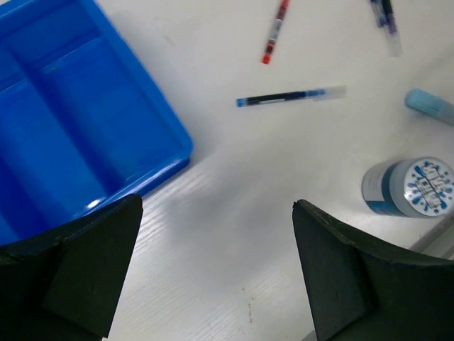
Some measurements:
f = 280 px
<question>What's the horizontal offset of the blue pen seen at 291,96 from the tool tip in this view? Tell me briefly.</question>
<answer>Close to 8.3 centimeters to the right.</answer>
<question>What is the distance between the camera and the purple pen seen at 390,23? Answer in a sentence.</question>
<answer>The camera is 36.7 centimeters from the purple pen seen at 390,23.</answer>
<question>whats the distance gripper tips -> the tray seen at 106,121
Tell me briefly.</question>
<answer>The fingertips are 22.3 centimeters from the tray.</answer>
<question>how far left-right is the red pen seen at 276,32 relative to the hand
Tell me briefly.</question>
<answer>I'd say 6.5 centimeters to the right.</answer>
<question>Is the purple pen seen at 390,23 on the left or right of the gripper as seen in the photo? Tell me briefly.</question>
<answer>From what I can see, right.</answer>
